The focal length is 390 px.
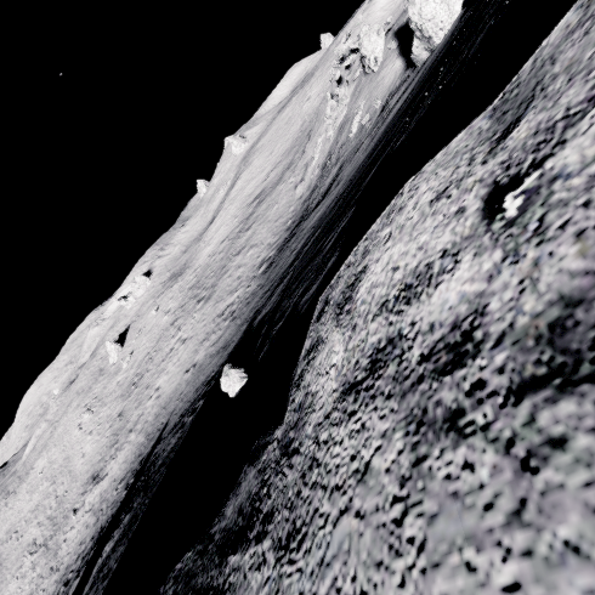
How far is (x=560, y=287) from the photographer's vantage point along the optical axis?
3.22 feet

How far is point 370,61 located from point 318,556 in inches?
1032

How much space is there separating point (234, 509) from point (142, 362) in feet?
154

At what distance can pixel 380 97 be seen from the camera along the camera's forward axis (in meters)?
21.4

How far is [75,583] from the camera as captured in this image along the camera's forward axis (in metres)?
18.4

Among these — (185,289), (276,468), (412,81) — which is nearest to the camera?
(276,468)

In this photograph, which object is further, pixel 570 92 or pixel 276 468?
pixel 276 468

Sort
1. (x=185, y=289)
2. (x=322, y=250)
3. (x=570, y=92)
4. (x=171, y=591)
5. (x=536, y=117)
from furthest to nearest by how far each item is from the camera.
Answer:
(x=185, y=289) > (x=322, y=250) > (x=171, y=591) > (x=536, y=117) > (x=570, y=92)

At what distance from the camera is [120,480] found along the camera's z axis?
26093mm

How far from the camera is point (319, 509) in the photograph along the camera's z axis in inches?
57.4

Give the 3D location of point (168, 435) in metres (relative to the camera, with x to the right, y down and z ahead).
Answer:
(-6.47, 6.99, 19.91)

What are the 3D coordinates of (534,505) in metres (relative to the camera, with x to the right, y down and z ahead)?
(0.49, 0.43, 0.75)

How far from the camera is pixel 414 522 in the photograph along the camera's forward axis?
1008mm

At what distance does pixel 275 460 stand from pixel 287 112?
58.6 meters

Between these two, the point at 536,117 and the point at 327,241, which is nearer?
the point at 536,117

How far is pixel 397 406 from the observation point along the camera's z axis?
1.35 meters

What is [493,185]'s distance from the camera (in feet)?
4.87

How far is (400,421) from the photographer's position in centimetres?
129

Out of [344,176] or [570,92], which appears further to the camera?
[344,176]

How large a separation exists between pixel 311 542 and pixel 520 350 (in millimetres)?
1017

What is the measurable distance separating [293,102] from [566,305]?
6032cm

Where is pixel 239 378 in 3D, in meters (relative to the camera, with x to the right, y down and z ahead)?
(-1.16, 1.67, 8.05)

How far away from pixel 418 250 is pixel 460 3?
1791 cm
